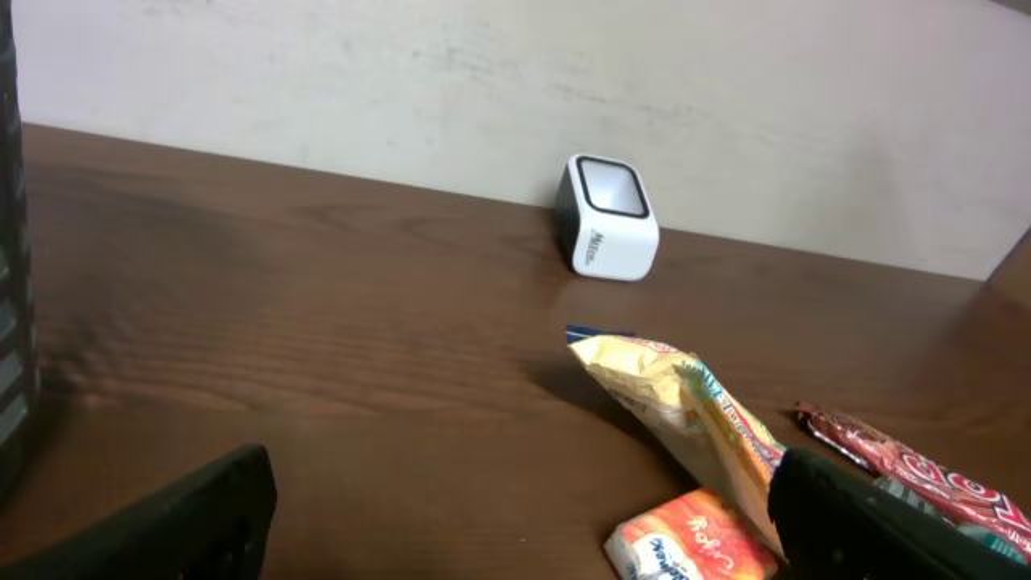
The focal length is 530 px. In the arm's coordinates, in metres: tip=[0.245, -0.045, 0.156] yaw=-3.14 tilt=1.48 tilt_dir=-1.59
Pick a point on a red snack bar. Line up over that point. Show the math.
Red snack bar: pixel (972, 505)
Spot straight below the gripper: below the image
Gap right in the image ~ 0.364 m
Gap up in the image ~ 0.168 m
Image right, in the arm's axes = (cos(yaw), sin(yaw)) = (cos(-3.14), sin(-3.14)) = (-1.000, -0.002)
Image up, in the arm's axes = (-sin(yaw), cos(yaw)) = (0.002, -1.000)
Move = gap right * image right + gap up * image up = 0.364 * (-1.000, -0.002) + 0.168 * (0.002, -1.000) = (-0.364, -0.169) m
New position = tip + move = (0.245, -0.045) + (-0.364, -0.169) = (-0.119, -0.214) m
Distance to move = sqrt((-0.364)**2 + (-0.169)**2) = 0.401 m
Lined up before moving (within 0.02 m)? 0.401 >= 0.02, so no
